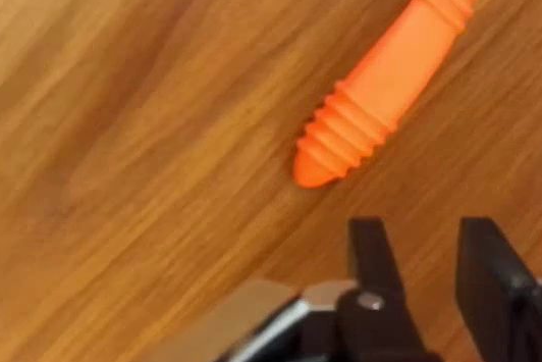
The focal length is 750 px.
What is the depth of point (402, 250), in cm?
25.2
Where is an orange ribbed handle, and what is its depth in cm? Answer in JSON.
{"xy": [357, 118], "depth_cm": 22.6}
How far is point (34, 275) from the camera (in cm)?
23.0
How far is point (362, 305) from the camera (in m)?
0.128
